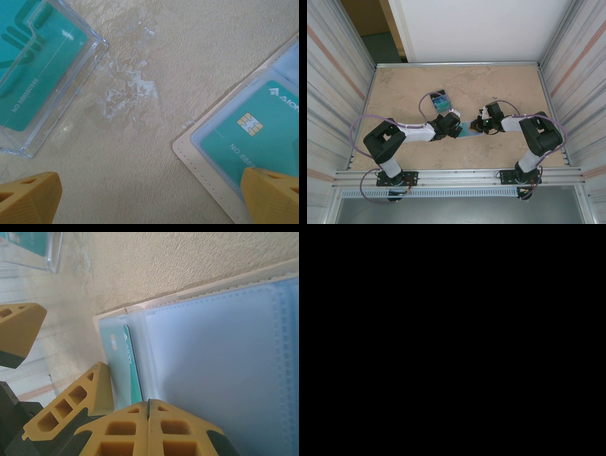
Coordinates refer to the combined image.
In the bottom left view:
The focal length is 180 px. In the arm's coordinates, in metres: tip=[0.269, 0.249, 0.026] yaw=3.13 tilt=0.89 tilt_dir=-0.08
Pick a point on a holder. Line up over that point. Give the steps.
Holder: at (210, 348)
Going straight down, the gripper lands at: (167, 398)
Gap right in the image ≈ 0.022 m
Gap up in the image ≈ 0.038 m
Image right, in the arm's axes = (cos(yaw), sin(yaw)) = (cos(3.13), sin(3.13)) = (-1.000, 0.012)
Image up, in the arm's axes = (-sin(yaw), cos(yaw)) = (-0.012, -1.000)
Move = gap right * image right + gap up * image up = 0.022 * (-1.000, 0.012) + 0.038 * (-0.012, -1.000) = (-0.022, -0.038) m
New position = tip + move = (0.269, 0.249) + (-0.022, -0.038) = (0.247, 0.211) m
Length of the move = sqrt((-0.022)^2 + (-0.038)^2) = 0.044 m
Lined up already (within 0.02 m)? 0.044 >= 0.02, so no
